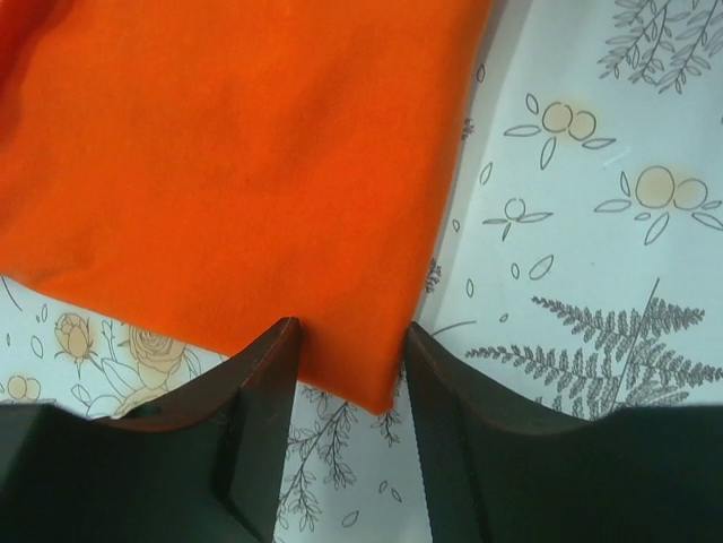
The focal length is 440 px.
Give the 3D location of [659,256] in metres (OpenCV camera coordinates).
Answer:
(0.095, -0.006, 0.135)

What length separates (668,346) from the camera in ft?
0.444

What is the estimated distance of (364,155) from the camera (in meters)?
0.140

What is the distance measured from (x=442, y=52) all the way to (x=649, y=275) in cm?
9.3

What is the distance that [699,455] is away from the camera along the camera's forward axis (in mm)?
31

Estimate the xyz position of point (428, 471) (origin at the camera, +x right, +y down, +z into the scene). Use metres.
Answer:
(0.016, 0.040, 0.090)

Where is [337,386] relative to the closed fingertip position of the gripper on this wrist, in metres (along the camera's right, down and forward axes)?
(-0.004, 0.020, 0.002)

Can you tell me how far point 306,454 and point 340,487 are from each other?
0.017 m

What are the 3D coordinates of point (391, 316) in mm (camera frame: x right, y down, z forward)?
(13, 13, 144)

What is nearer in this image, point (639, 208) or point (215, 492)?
point (215, 492)

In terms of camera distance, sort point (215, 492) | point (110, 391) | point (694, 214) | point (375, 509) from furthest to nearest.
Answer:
point (110, 391) → point (375, 509) → point (694, 214) → point (215, 492)

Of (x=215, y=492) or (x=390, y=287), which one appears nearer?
(x=215, y=492)

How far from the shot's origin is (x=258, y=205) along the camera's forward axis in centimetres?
14.9

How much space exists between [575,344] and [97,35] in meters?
0.191

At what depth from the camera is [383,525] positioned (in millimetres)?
157

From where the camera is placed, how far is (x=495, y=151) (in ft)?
0.475

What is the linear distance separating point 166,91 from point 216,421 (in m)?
0.127

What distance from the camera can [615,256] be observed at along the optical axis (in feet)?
0.452

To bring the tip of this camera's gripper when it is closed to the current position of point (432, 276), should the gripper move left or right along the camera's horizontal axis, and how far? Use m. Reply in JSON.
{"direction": "right", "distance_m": 0.028}

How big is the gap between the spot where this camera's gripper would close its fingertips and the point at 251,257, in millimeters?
41

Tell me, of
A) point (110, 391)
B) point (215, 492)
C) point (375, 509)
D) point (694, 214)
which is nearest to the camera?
point (215, 492)

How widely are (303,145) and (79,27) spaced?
0.091 metres

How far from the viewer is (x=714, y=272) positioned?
13.2 cm

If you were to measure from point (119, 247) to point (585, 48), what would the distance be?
172mm

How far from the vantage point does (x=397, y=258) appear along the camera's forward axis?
0.465ft

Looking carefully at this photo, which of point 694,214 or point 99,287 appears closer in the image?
point 694,214

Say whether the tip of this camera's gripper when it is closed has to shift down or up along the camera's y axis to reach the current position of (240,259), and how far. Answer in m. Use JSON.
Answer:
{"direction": "up", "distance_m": 0.023}
